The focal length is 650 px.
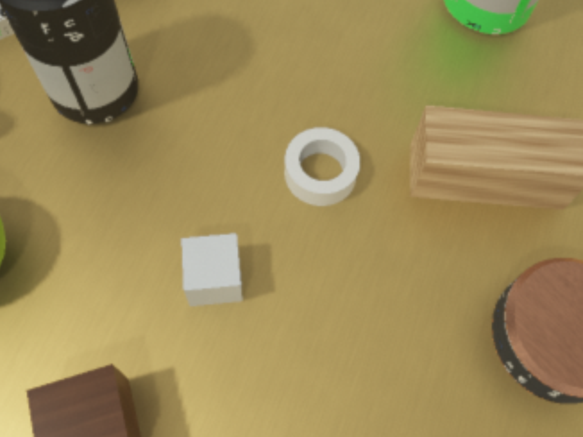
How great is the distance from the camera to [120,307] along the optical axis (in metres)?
0.411

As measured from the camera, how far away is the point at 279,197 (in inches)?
17.52

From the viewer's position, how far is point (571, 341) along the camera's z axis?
0.374 m

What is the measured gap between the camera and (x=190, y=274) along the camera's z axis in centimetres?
38.7

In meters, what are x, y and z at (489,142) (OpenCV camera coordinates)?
(0.127, -0.049, 0.410)

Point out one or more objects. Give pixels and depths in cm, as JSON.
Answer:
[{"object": "jar", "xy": [61, 9], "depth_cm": 35.6}, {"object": "can", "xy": [567, 332], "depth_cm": 37.7}, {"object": "cube", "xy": [84, 423], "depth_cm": 34.1}, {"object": "block", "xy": [499, 158], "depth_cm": 40.5}]

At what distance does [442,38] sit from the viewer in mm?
505

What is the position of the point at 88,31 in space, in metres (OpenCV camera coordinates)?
(-0.117, -0.108, 0.380)

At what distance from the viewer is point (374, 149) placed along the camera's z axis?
46.3 cm

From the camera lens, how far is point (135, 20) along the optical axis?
0.502 metres

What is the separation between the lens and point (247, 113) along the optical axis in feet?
1.546
